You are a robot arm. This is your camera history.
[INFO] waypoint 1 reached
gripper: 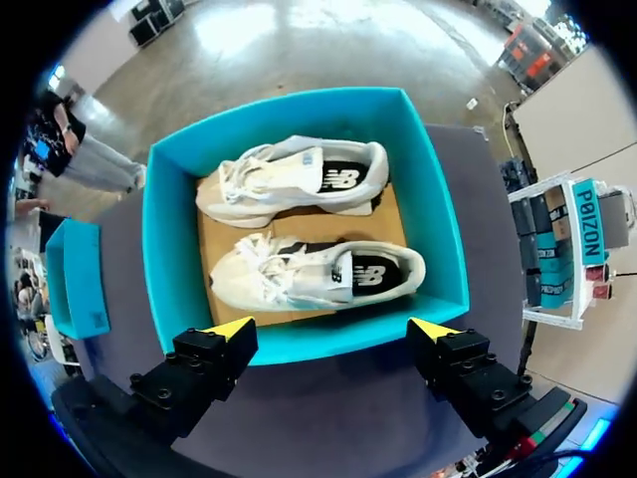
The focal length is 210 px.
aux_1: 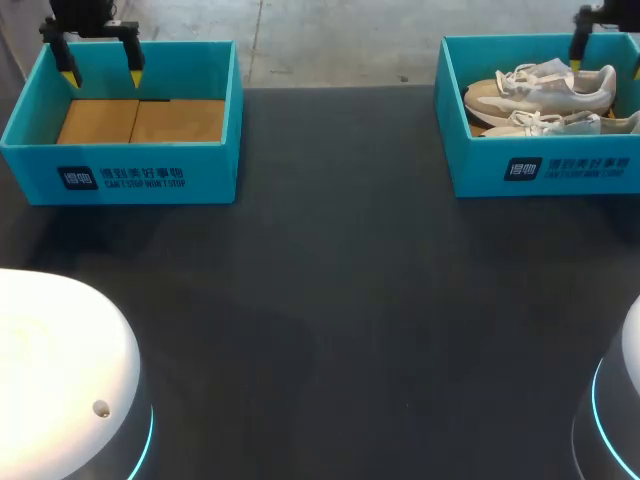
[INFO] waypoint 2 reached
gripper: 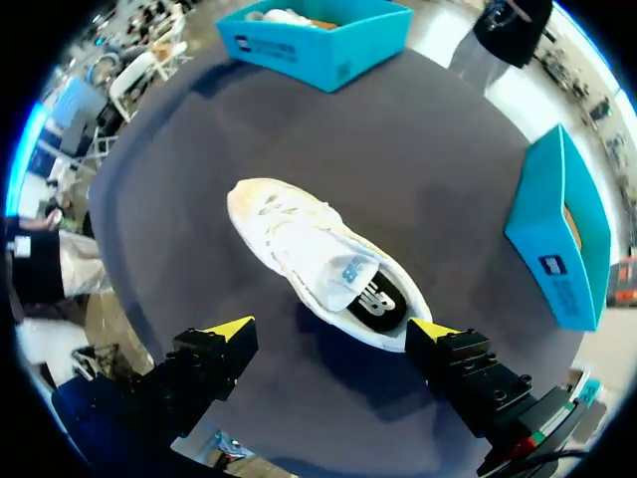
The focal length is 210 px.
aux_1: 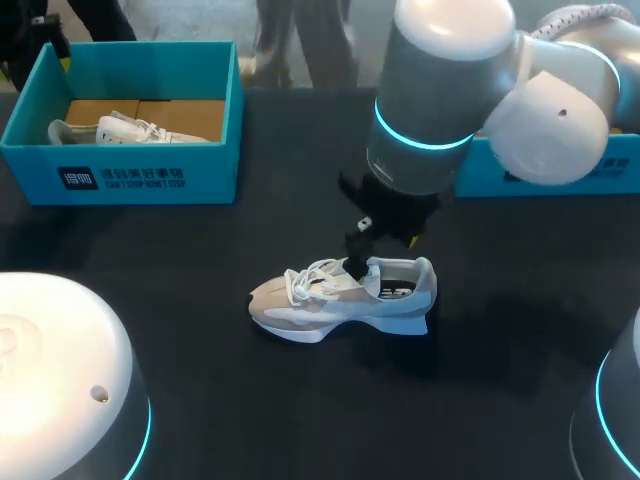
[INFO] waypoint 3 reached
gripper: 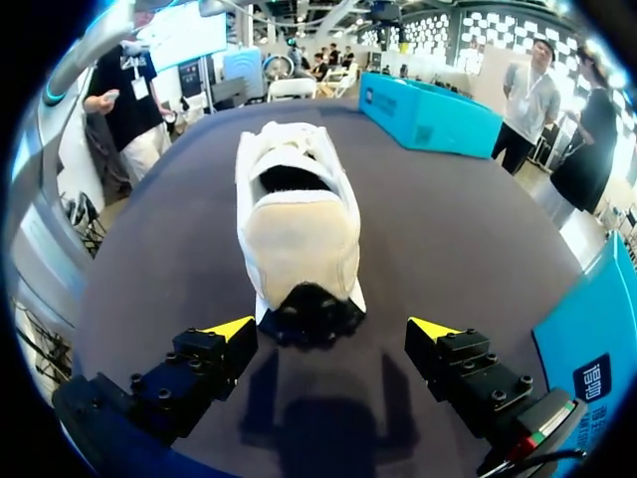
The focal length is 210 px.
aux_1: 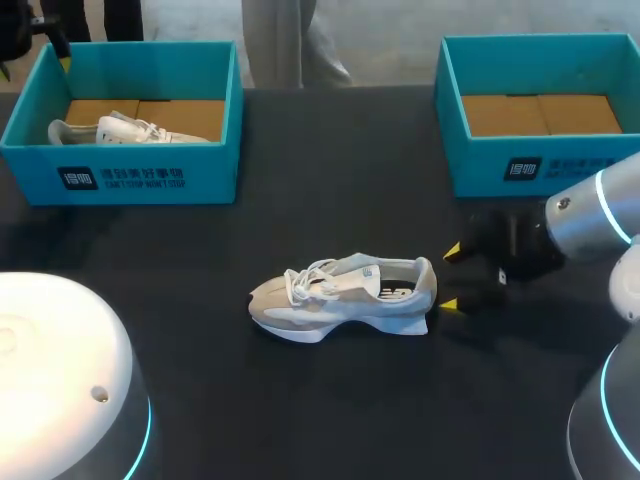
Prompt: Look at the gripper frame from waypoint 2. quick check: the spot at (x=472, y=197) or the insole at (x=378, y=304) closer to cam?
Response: the insole at (x=378, y=304)

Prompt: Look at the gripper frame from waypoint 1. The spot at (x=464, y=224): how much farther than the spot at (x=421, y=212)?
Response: 87 millimetres

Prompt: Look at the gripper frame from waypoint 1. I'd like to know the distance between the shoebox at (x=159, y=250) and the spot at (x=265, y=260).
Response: 153 millimetres

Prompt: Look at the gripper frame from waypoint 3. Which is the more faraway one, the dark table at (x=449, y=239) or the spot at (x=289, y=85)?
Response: the spot at (x=289, y=85)

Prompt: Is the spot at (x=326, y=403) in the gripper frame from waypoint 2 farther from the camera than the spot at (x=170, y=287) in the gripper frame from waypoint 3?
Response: yes

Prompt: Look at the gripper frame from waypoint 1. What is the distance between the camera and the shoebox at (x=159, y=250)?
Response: 208 millimetres

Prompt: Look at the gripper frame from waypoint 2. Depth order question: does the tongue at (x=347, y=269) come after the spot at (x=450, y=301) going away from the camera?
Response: no

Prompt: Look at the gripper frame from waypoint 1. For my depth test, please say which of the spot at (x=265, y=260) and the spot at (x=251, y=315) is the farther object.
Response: the spot at (x=251, y=315)

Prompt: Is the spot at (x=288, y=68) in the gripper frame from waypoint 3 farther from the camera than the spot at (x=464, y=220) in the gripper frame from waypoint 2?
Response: yes

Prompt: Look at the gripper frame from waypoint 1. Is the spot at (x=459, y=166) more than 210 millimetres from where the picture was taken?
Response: yes

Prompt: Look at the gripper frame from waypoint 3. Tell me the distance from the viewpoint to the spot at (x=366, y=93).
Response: 521 millimetres

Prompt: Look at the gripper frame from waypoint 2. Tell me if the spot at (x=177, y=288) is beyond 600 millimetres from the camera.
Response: no

